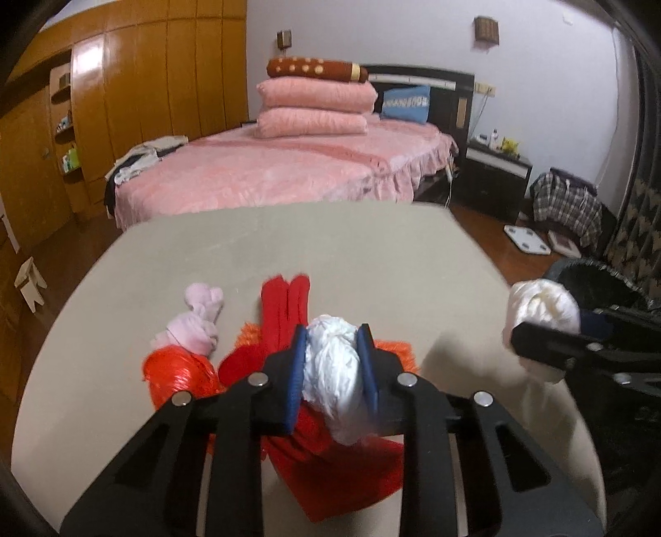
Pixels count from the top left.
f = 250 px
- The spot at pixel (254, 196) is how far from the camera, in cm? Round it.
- approx. 55 cm
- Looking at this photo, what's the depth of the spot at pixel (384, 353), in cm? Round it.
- approx. 9 cm
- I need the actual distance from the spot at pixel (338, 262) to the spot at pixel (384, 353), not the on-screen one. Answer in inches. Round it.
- approx. 7 in
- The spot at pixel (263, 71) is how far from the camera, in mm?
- approx. 2416 mm
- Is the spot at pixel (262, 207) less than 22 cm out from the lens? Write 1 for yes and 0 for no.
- 0
